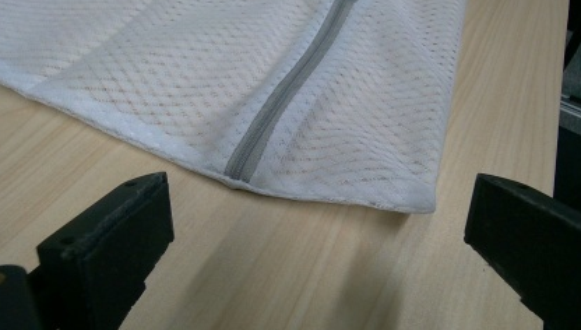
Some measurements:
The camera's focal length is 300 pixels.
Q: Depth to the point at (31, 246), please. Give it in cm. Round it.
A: 11 centimeters
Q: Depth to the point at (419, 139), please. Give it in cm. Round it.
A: 16 centimeters
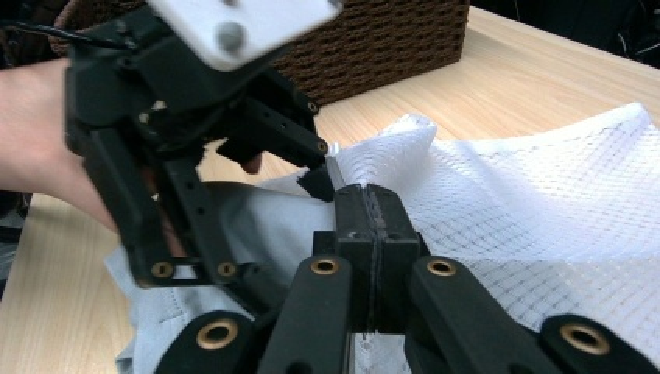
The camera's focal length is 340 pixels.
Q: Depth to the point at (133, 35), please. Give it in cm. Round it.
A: 12 centimeters
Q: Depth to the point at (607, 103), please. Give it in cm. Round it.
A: 31 centimeters
